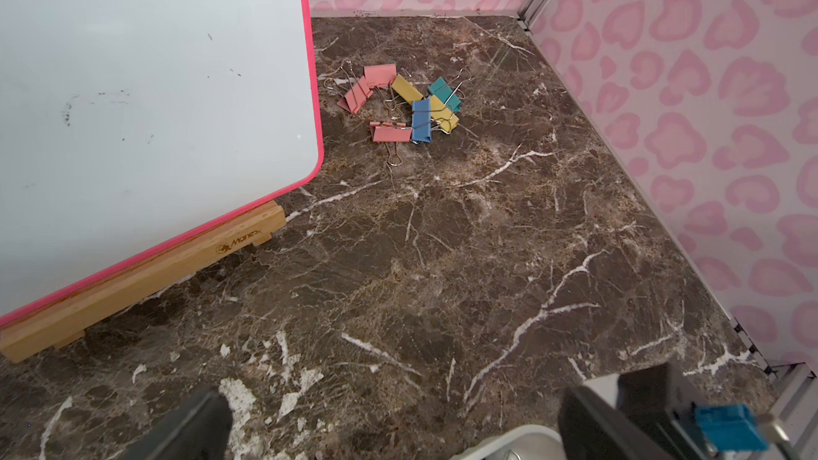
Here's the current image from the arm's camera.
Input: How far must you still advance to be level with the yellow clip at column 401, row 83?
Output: Moving straight along its axis, the tool tip reaches the level of the yellow clip at column 401, row 83 after 0.445m.
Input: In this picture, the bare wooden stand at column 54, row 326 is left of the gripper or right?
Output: To reach the bare wooden stand at column 54, row 326, the hand has to go left.
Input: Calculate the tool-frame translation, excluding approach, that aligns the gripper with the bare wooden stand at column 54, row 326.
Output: To line the gripper up with the bare wooden stand at column 54, row 326 in its own frame, it should move 0.218m to the left and 0.080m down.
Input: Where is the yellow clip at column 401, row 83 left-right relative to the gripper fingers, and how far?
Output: Compared with the fingertips, the yellow clip at column 401, row 83 sits off to the side by 0.009m to the right.
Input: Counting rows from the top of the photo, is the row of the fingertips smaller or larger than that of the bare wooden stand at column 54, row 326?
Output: The row number is larger for the fingertips.
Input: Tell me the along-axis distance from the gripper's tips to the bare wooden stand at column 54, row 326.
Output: The forward distance from the fingertips along the tool axis to the bare wooden stand at column 54, row 326 is 0.106m.
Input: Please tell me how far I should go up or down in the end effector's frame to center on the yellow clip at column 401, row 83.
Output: In the gripper frame, the vertical correction needed to align with the yellow clip at column 401, row 83 is 0.006m up.
